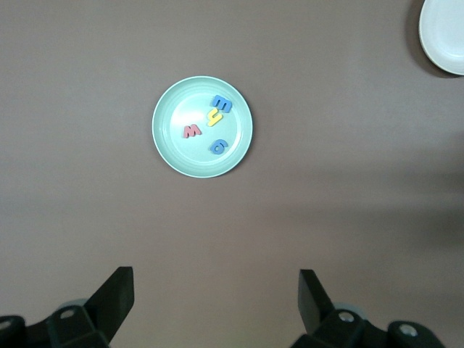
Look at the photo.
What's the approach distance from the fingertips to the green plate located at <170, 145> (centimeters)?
42 centimeters.
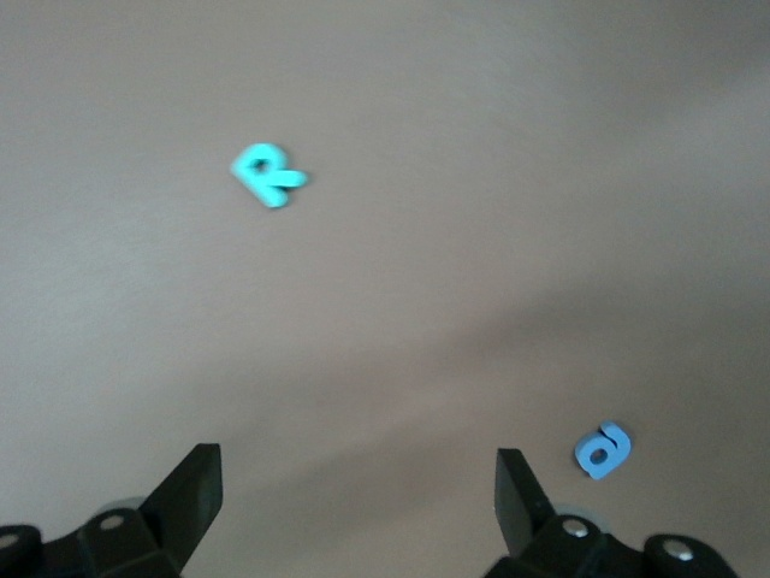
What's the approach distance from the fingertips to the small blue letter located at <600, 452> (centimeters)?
12 centimeters.
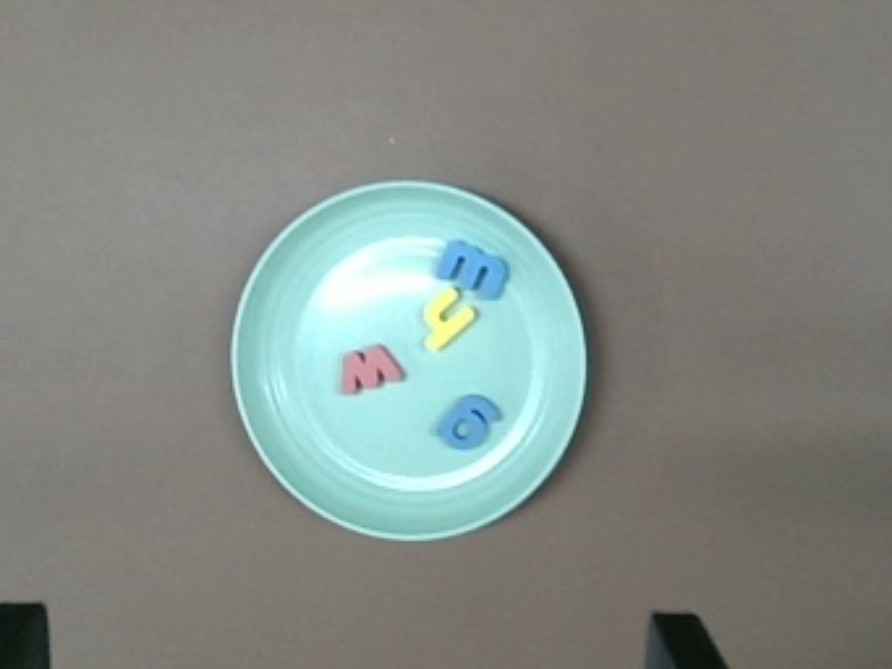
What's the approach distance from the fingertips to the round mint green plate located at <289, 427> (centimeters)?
42 centimeters.
